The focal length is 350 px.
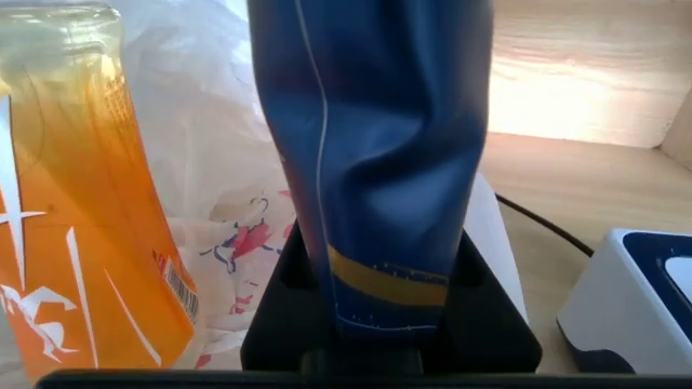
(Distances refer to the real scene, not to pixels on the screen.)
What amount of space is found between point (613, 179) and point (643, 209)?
0.053m

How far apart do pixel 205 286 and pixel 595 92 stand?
0.466 meters

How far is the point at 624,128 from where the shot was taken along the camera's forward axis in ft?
1.401

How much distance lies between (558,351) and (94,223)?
0.755 ft

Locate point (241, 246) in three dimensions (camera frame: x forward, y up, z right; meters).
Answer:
(0.235, -0.034, -0.069)

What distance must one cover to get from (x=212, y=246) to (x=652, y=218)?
36.0cm

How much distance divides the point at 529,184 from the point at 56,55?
1.208ft

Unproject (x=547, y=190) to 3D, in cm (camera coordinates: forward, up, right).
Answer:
(34.1, 0.5, 19.7)

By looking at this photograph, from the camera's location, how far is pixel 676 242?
16.1cm

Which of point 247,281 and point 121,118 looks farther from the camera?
point 247,281

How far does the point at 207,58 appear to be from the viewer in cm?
19.4

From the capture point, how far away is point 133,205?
124mm

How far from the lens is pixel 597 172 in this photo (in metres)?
0.372

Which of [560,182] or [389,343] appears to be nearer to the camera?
[389,343]

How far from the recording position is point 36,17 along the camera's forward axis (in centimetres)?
8.2

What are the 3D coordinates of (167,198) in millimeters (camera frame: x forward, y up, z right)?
(238, -2, -121)

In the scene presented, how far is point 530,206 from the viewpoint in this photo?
0.319 m

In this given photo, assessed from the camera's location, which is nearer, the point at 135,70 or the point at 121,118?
the point at 121,118

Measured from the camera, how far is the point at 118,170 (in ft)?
0.377

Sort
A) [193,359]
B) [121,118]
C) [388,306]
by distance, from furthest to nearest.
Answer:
[193,359], [121,118], [388,306]

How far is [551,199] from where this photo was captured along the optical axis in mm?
329

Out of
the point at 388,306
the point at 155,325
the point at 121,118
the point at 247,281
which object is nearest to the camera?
the point at 388,306

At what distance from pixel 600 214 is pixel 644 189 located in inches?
3.13
